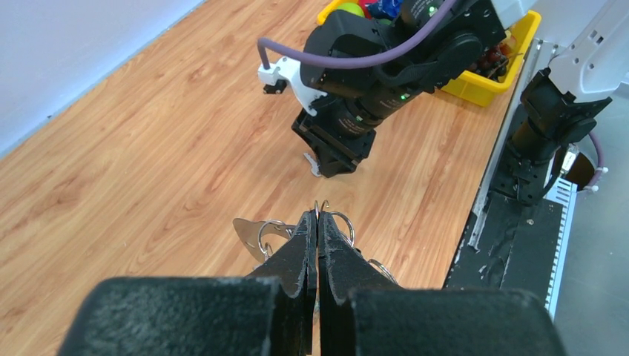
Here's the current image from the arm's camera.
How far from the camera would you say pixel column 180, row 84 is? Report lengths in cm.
The depth is 61 centimeters.
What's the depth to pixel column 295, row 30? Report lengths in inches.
Depth: 27 inches.
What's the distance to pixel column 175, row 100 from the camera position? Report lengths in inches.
Around 23 inches.
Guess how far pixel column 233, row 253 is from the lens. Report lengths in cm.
I'd say 44 centimeters.
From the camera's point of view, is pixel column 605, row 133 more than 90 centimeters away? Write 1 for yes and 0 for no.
0
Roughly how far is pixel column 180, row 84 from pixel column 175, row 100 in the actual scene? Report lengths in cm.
Somewhere around 4 centimeters.
